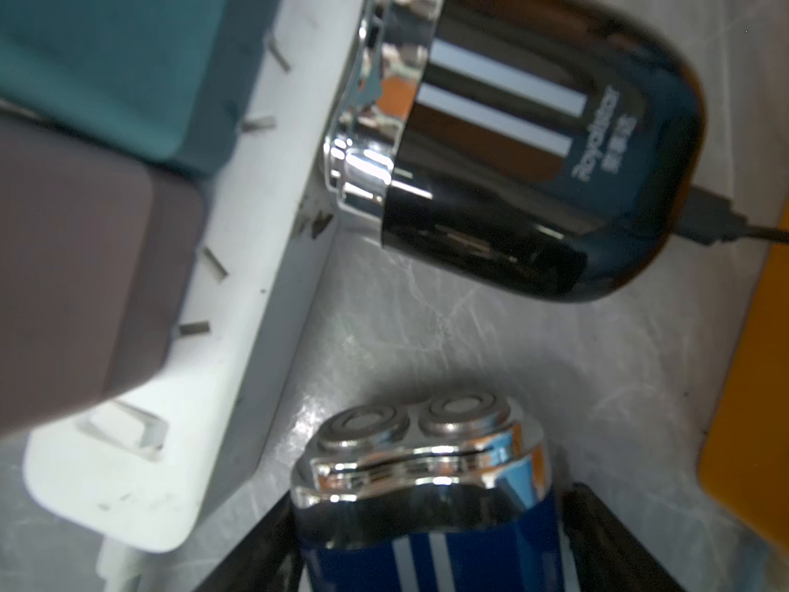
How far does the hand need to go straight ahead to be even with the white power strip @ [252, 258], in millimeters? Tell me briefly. I'd say 6 millimetres.
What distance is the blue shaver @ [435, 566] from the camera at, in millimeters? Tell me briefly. Roughly 68 millimetres from the viewpoint.
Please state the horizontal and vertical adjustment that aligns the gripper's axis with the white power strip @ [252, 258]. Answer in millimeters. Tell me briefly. Go 39 millimetres to the left and 63 millimetres up.
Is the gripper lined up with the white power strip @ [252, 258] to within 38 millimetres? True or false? False.
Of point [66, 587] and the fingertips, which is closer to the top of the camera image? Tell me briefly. The fingertips are closer to the top edge than point [66, 587].
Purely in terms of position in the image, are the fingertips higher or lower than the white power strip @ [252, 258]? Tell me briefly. The fingertips are lower in the image.
